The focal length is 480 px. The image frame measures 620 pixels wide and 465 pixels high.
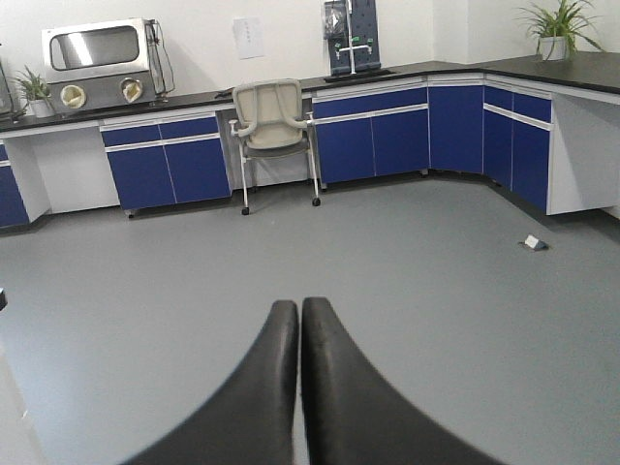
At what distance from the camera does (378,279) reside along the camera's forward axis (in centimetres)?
213.8

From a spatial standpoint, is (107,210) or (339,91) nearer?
(339,91)

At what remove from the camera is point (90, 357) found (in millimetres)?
1848

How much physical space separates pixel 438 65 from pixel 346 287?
6.552 ft

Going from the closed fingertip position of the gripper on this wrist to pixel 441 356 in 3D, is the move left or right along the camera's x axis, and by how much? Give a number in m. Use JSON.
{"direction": "right", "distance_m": 0.470}

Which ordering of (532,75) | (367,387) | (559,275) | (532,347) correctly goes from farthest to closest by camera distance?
(532,75) > (559,275) > (532,347) > (367,387)

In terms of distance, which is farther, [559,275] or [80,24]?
[80,24]

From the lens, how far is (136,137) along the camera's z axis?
3.216 metres

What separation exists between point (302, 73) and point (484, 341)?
272.5 cm

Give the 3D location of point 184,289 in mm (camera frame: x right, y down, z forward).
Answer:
(-544, 368, 2270)

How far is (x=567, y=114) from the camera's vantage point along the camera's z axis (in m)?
2.272

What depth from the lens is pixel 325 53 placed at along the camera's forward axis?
3783mm

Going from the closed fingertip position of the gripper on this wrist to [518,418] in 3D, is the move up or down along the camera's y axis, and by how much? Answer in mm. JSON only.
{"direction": "down", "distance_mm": 539}

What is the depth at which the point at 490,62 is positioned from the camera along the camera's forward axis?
121.24 inches

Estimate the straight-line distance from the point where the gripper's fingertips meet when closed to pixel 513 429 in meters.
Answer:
1.424

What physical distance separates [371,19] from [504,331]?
2.755m

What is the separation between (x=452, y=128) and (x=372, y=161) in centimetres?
57.0

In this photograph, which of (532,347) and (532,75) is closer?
(532,347)

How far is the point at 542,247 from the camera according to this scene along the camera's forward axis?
2.237m

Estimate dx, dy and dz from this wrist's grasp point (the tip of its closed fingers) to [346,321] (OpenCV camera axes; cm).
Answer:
(17.9, 39.5, 173.7)

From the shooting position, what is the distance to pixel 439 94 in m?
3.156

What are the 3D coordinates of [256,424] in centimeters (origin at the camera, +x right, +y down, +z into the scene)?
(-0.6, 3.0, 6.7)

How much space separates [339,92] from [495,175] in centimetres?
112.5

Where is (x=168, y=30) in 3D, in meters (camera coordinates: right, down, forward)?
(-0.985, -1.353, 3.611)

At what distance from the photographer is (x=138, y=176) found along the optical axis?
3303mm

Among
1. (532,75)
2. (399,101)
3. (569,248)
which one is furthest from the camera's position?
(399,101)

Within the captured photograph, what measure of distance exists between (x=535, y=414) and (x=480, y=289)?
68.5 cm
